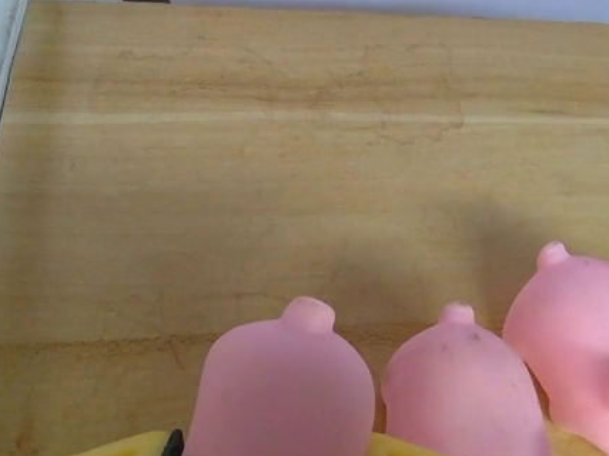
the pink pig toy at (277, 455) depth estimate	7.4 cm
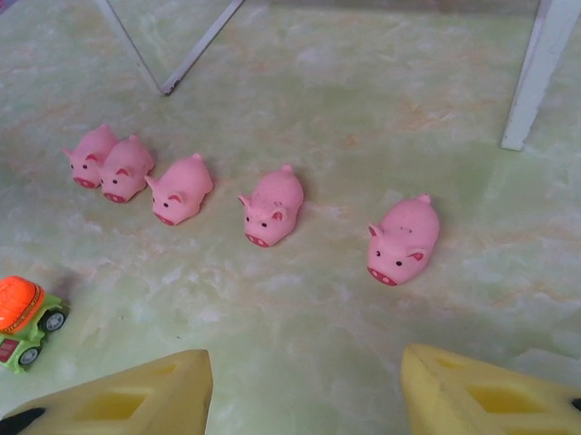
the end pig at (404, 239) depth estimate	18.6 cm
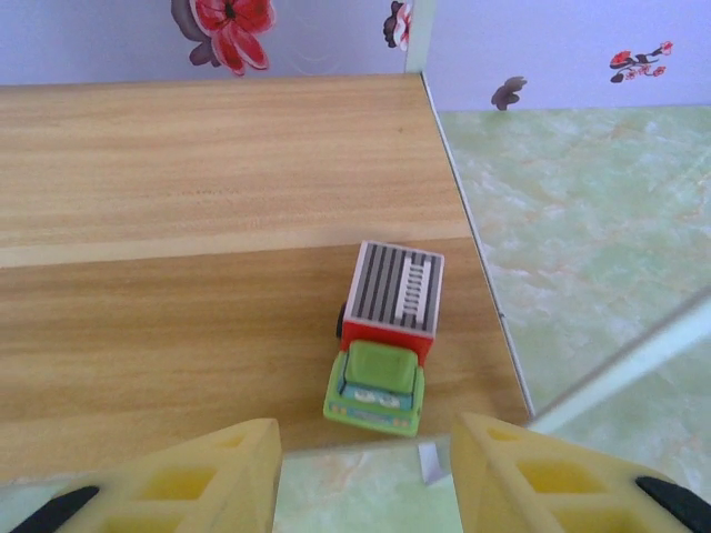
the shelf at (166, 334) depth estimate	15.5 cm
